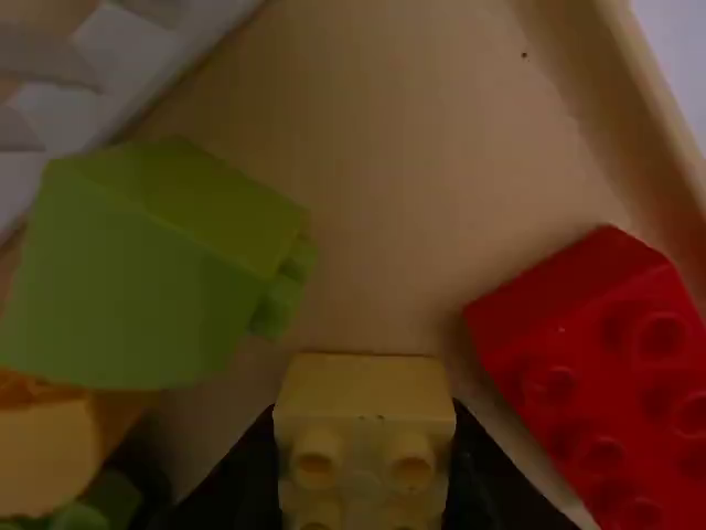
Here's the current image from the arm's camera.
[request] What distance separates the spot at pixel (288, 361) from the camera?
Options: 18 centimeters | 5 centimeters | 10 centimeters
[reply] 10 centimeters
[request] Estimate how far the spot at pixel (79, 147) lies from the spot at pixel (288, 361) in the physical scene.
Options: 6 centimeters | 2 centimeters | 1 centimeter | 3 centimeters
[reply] 6 centimeters
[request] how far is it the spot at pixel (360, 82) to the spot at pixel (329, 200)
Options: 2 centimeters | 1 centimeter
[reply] 2 centimeters
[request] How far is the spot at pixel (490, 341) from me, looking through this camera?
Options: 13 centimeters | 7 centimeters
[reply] 7 centimeters
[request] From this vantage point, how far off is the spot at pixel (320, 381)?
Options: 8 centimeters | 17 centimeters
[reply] 8 centimeters
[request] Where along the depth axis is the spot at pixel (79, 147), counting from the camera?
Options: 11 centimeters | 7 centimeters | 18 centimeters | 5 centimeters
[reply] 7 centimeters
